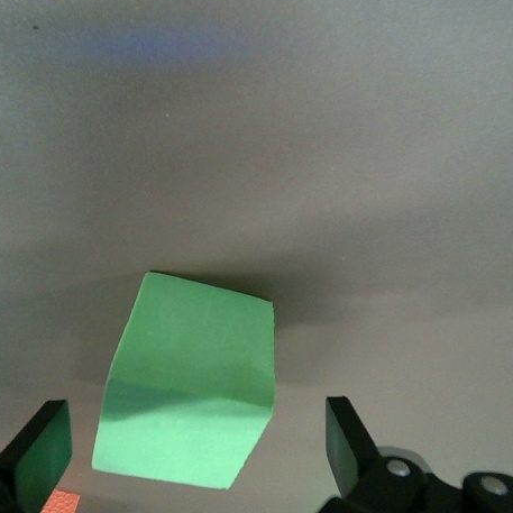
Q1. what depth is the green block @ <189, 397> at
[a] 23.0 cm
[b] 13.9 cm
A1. b

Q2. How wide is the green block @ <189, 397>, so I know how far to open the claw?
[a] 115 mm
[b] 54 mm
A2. b

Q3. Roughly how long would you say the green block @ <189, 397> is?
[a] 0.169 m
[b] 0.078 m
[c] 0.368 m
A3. b

